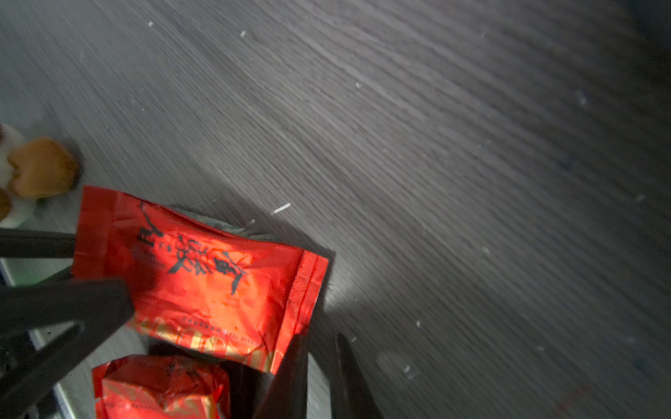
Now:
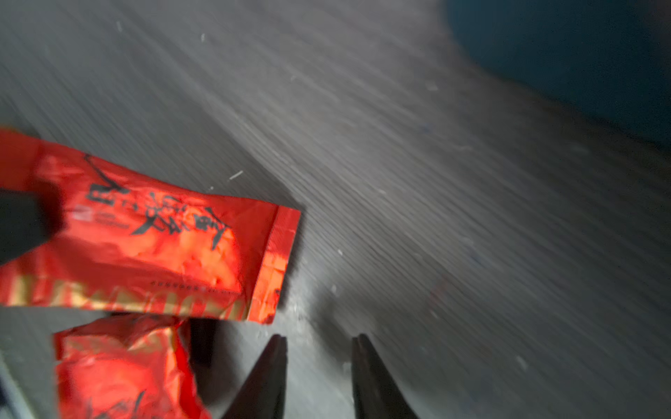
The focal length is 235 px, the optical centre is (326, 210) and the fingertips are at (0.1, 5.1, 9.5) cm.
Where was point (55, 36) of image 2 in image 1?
[89, 38]
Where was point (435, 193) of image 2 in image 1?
[574, 260]
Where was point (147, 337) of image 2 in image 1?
[183, 401]
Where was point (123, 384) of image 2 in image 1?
out of view
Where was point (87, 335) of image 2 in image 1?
[122, 382]
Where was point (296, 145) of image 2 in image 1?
[361, 176]
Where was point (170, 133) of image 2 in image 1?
[205, 152]
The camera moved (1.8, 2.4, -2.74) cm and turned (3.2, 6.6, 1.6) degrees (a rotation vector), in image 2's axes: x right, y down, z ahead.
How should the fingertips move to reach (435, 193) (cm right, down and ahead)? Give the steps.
In image 1: (574, 260)
Lens distortion: small
Corrected for the turn = (574, 260) rotated by (-3.2, -6.6, -1.6) degrees = (526, 262)
Disparity in x = 526 - 435 = 91 px
Pixels from centre = 526 - 326 = 200 px
Depth = (focal length * move right - pixels from centre * move ahead) / disparity = (235 * 1.8 - 200 * (-2.74)) / 91 = (423 - (-548)) / 91 = 971 / 91 = 10.7 cm
Right of the camera = (x - centre x) * depth / focal length = (435 - 326) * 10.7 / 235 = 5.0 cm
Down from the camera = (y - centre y) * depth / focal length = (193 - 210) * 10.7 / 235 = -0.8 cm
From the fingertips = (right, down, depth) - fingertips = (5.0, -0.8, 10.7) - (0.1, 5.1, 9.5) = (4.9, -5.9, 1.2) cm
Between the fingers? no
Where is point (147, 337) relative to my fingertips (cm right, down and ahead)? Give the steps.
In image 1: (183, 401)
Lens distortion: small
Corrected for the turn = (183, 401) rotated by (-3.2, -6.6, -1.6) degrees = (140, 447)
Disparity in y = 447 - 337 = 110 px
Pixels from centre = 447 - 210 = 237 px
Depth = (focal length * move down - pixels from centre * move ahead) / disparity = (235 * 2.4 - 237 * (-2.74)) / 110 = (564 - (-649.38)) / 110 = 1213.38 / 110 = 11.0 cm
Right of the camera ~ -8.4 cm
Down from the camera ~ 5.6 cm
From the fingertips = (right, down, depth) - fingertips = (-8.4, 5.6, 11.0) - (0.1, 5.1, 9.5) = (-8.5, 0.5, 1.5) cm
Between the fingers? no
